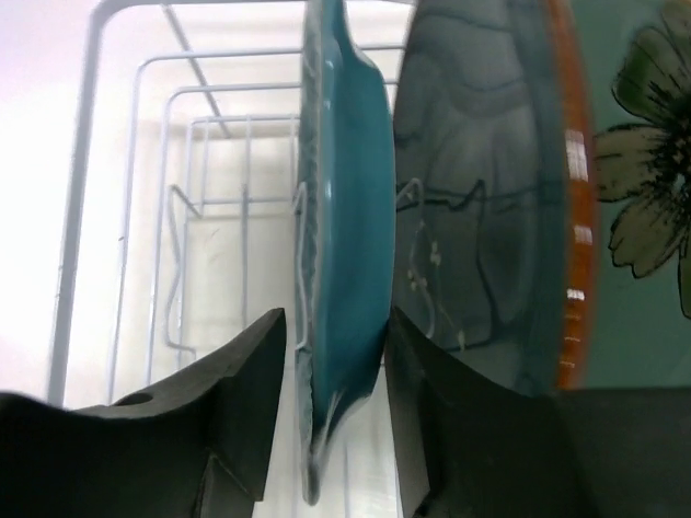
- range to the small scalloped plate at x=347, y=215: 4.7 in
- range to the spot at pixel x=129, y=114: 12.9 in
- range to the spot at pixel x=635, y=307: 5.7 in
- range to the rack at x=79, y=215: 7.7 in
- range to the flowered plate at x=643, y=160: 5.7 in
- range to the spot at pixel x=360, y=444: 10.7 in
